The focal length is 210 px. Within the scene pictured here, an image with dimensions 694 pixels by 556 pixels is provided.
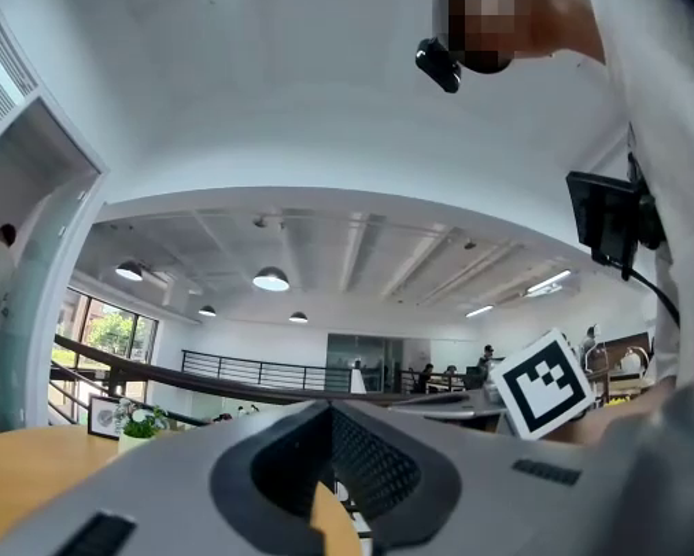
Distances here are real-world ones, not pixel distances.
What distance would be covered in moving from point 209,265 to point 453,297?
22.420ft

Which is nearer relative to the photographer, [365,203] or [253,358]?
[365,203]

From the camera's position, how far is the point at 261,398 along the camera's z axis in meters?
0.778

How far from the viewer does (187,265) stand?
447.9cm

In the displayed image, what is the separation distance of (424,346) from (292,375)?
13.571ft

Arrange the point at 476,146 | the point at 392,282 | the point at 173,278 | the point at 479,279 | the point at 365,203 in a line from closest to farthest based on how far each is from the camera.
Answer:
the point at 365,203 → the point at 476,146 → the point at 173,278 → the point at 479,279 → the point at 392,282

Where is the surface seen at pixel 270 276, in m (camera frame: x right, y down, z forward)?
(-0.948, -0.028, 2.482)

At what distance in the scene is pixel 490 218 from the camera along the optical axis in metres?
1.283

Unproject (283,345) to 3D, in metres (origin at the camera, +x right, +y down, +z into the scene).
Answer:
(-1.849, 1.950, 5.623)

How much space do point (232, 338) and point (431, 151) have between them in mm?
6335

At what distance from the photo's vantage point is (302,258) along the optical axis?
4788 mm

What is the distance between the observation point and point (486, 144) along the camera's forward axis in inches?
66.15

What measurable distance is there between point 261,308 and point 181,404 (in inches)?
157.25

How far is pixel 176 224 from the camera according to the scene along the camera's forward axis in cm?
320.7

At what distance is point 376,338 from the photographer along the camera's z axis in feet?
19.770

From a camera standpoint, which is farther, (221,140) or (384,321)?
(384,321)

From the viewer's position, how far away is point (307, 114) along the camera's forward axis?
1543 millimetres

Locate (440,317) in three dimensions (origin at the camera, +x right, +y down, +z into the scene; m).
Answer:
(3.077, 1.245, 6.433)

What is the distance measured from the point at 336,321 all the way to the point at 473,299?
416.8 cm

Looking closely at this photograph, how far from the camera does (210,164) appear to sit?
48.96 inches

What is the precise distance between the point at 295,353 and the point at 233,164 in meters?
5.335

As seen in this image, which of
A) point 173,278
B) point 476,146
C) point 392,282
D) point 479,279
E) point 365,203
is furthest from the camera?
point 392,282
